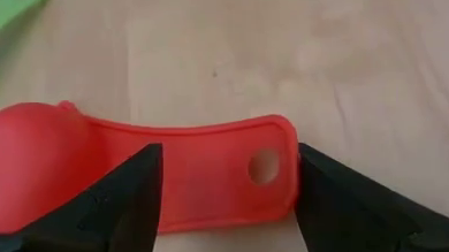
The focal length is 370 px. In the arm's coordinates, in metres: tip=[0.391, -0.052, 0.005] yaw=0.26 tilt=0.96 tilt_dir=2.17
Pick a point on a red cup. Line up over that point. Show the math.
Red cup: at (25, 167)
Going straight down, the gripper lands at: (233, 164)
Gap right in the image: about -0.060 m
Gap up in the image: about 0.000 m
Image right, in the arm's axes = (cos(yaw), sin(yaw)) = (cos(0.26), sin(0.26)) = (0.966, 0.257)
Image up, in the arm's axes = (-sin(yaw), cos(yaw)) = (-0.257, 0.966)
Move = gap right * image right + gap up * image up = -0.060 * (0.966, 0.257) + 0.000 * (-0.257, 0.966) = (-0.058, -0.015) m
New position = tip + move = (0.391, -0.052) + (-0.058, -0.015) = (0.333, -0.067) m
Length of the move = sqrt((-0.058)^2 + (-0.015)^2) = 0.060 m
Lined up already (within 0.02 m)? 0.060 >= 0.02, so no
